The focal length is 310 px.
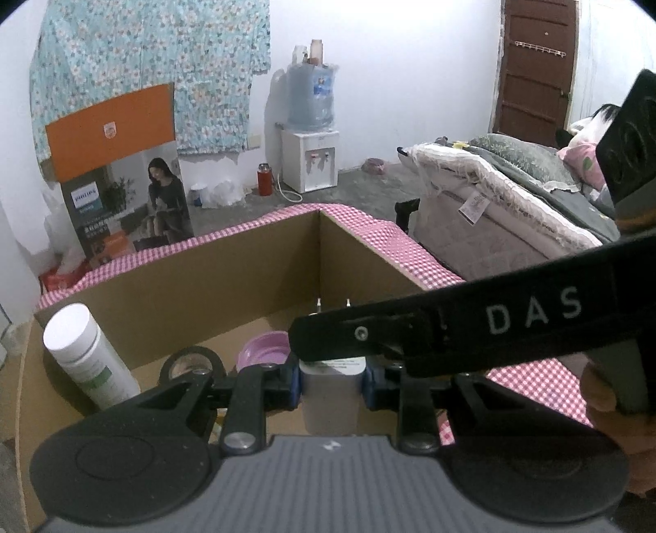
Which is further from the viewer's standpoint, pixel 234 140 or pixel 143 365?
pixel 234 140

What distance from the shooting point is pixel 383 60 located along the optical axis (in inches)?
61.48

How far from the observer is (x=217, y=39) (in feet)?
3.638

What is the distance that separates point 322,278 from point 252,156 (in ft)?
4.849

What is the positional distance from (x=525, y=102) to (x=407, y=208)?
228.1 centimetres

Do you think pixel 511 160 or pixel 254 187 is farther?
pixel 254 187

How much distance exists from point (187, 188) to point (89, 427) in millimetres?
1674

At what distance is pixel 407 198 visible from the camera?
164.8 centimetres

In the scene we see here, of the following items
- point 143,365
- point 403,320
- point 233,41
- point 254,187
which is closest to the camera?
point 403,320

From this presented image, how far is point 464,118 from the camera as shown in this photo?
2133 millimetres

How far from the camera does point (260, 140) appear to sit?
1.553 meters

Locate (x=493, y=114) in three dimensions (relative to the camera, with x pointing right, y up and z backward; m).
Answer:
(1.498, 1.510, -2.236)

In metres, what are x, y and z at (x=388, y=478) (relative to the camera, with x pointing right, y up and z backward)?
(0.011, -0.038, -0.048)

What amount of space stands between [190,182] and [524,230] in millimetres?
1551

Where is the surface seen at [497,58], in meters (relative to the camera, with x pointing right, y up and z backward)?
(1.495, 1.967, -1.907)

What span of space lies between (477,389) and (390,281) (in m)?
0.164

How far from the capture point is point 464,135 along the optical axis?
2238mm

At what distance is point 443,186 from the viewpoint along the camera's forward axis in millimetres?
641

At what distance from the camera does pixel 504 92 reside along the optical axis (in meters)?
2.058

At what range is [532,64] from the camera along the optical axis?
1.670 meters

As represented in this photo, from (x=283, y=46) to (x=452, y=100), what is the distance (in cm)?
140.3

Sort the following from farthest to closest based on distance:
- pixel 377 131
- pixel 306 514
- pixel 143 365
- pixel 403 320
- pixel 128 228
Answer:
pixel 377 131
pixel 128 228
pixel 143 365
pixel 403 320
pixel 306 514
